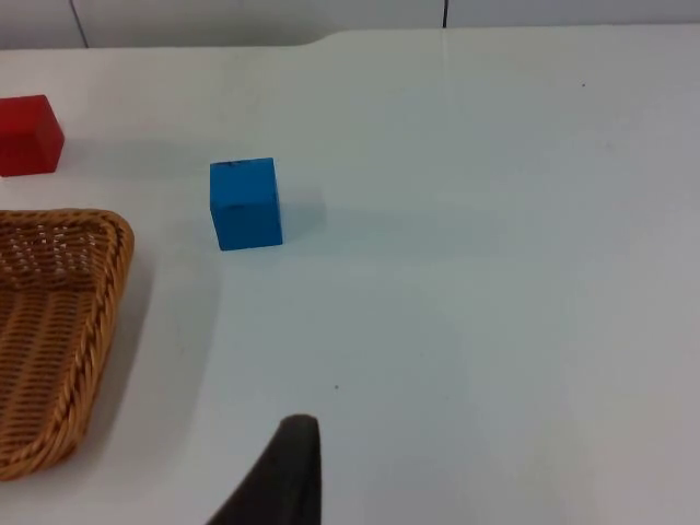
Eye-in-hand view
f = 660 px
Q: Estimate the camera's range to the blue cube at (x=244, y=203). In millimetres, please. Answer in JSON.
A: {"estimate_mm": 491}
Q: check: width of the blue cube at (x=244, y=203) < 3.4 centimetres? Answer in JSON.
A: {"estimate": false}
